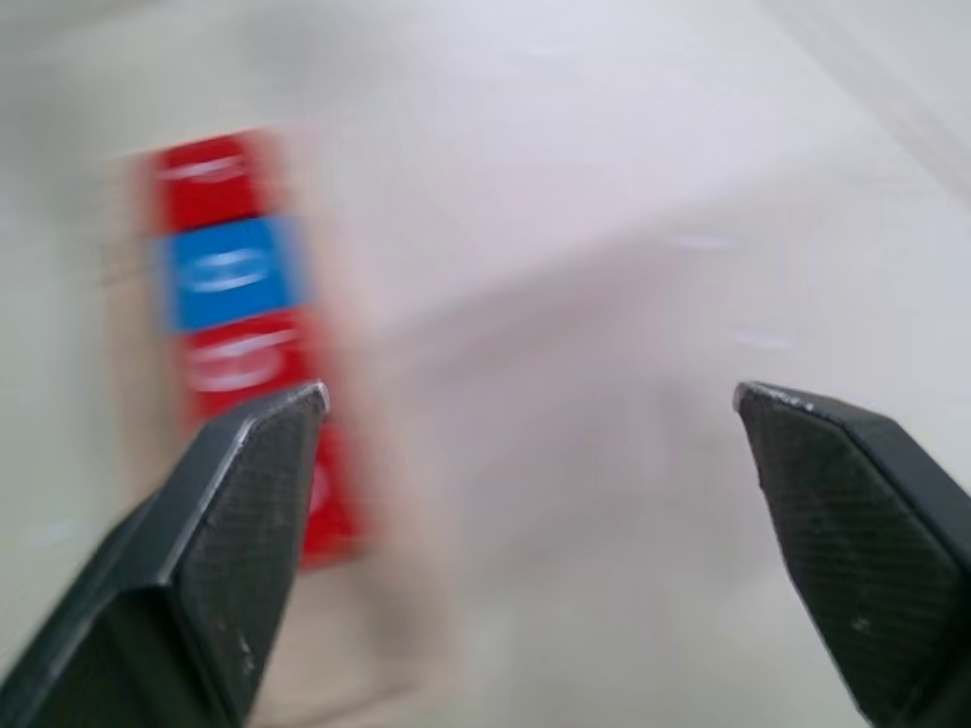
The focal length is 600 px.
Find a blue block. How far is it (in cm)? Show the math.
Pixel: (228, 272)
Endpoints: (164, 287), (287, 259)
Size in pixels = √((287 − 164)² + (287 − 259)²) = 126 px
Physical size ≈ 2.9 cm
Depth = focal length × physical size ÷ size in pixels = 600 × 2.9 ÷ 126 = 13.8 cm
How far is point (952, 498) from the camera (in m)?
0.062
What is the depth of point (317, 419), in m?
0.101
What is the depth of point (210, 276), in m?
0.143
